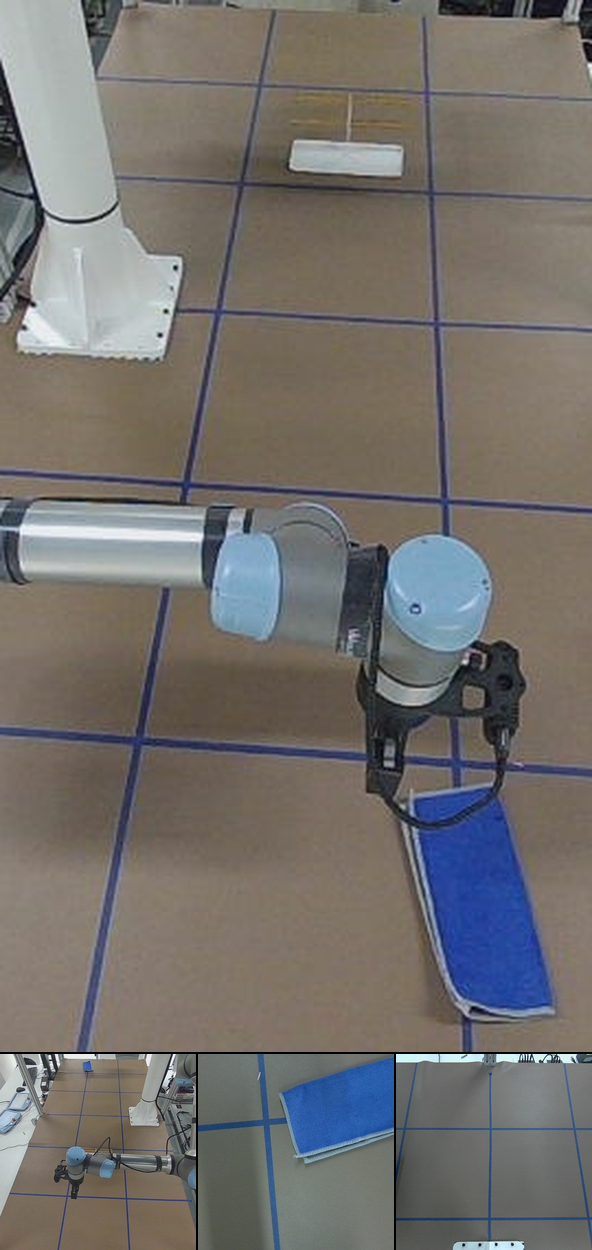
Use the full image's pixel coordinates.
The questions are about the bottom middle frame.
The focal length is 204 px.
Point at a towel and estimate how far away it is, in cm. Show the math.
Position in the image: (357, 1105)
Endpoints: (349, 1068), (373, 1141)
Apparent span = √((373 − 349)² + (1141 − 1068)²) = 77 px
Physical span ≈ 12.1 cm
Depth = focal length × physical span / apparent span = 204 × 12.1 / 77 = 32.1 cm
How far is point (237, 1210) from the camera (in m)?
0.34
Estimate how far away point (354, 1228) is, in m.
0.34
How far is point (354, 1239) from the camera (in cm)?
34.2
